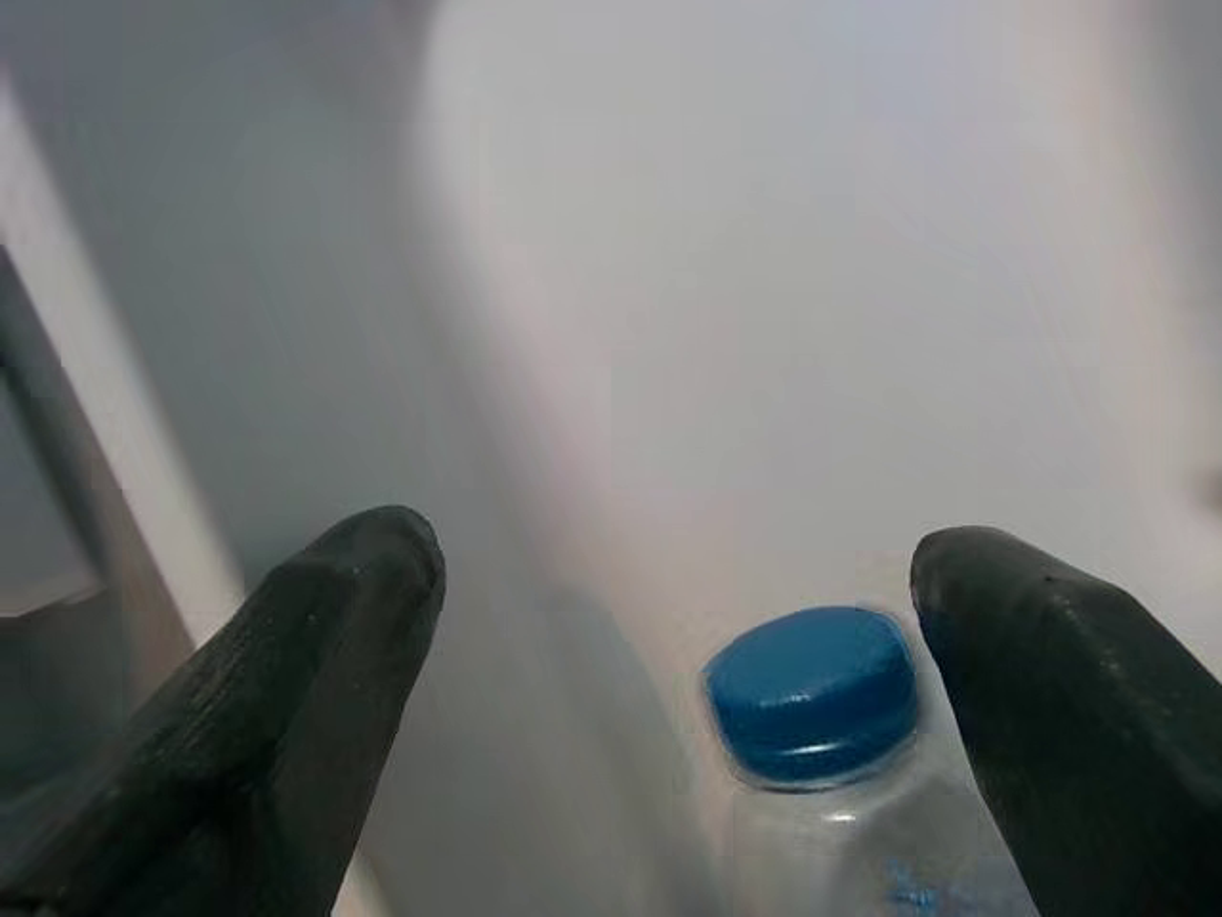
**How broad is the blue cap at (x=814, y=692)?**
2.6 centimetres

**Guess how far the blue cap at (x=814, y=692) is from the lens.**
9.6 centimetres

